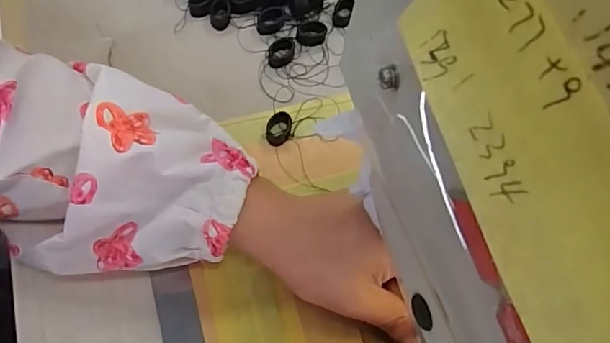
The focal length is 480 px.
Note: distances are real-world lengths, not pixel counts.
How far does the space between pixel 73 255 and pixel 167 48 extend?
0.527 feet

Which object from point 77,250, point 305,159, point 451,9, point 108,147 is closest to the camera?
point 451,9

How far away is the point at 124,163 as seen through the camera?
22.0 cm

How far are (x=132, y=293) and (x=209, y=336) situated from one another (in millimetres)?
53

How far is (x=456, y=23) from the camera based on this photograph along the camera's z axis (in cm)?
8.6

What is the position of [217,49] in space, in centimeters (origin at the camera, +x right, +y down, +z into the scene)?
(-6.1, -8.3, 34.0)

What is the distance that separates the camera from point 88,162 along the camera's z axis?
0.708 feet

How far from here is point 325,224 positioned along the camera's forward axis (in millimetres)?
238

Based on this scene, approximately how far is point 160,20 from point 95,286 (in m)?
0.19

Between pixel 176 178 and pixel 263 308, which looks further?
pixel 263 308

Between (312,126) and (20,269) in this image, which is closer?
(20,269)

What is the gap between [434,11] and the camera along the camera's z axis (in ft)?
0.29

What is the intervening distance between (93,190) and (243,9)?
0.617 feet

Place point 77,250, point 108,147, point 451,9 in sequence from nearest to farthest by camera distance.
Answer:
point 451,9 → point 108,147 → point 77,250

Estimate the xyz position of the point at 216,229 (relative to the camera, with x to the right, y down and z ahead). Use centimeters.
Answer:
(-4.4, 2.9, 23.3)

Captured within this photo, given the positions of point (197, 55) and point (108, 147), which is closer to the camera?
point (108, 147)

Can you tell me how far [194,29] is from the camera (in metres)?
0.34

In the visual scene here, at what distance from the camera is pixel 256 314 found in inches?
10.33

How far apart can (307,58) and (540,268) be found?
28.6 centimetres

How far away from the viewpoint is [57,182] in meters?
0.24

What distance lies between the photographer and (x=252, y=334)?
0.847 ft

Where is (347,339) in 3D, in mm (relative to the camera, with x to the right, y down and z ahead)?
(23, 94, 265)

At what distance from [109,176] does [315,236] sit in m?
0.10
